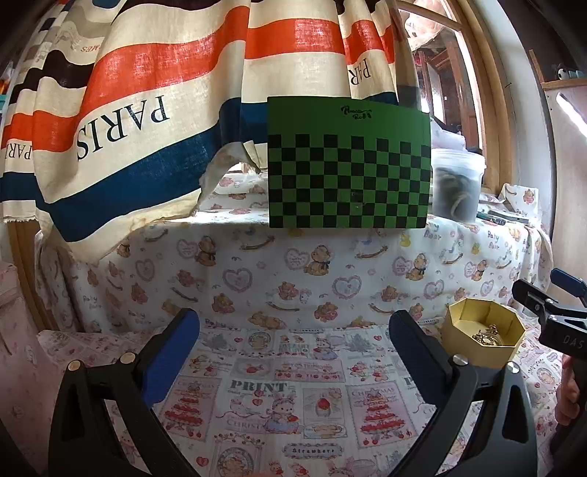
Does the spot at (325, 175) lie beyond 0.28 m of the camera? Return a boolean.
false
Pick the farther one: the spot at (449, 100) or the spot at (381, 64).
the spot at (449, 100)
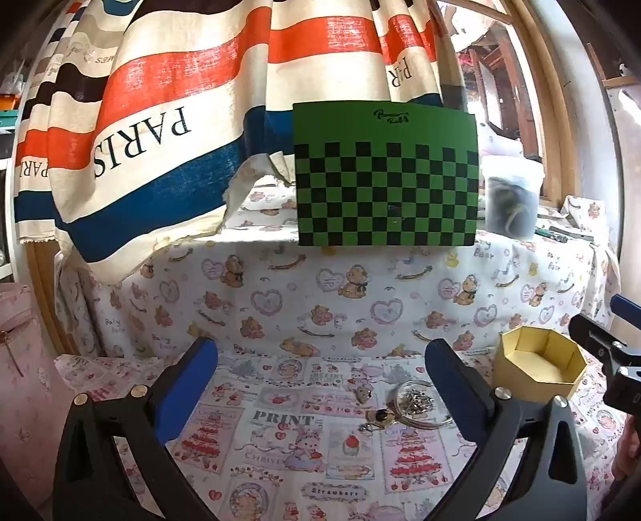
Does the spot at (298, 87) lie beyond 0.6 m of the camera? Return a boolean.
false
Pick the farther one: the spot at (257, 448) or the spot at (123, 332).
the spot at (123, 332)
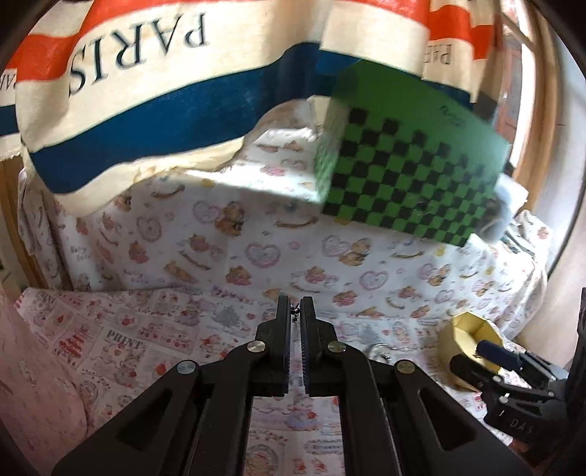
Does the spot at (260, 309) lie beyond 0.1 m of the camera? Return a boolean.
true
Pick the farther one: the spot at (194, 145) or the spot at (255, 167).
the spot at (255, 167)
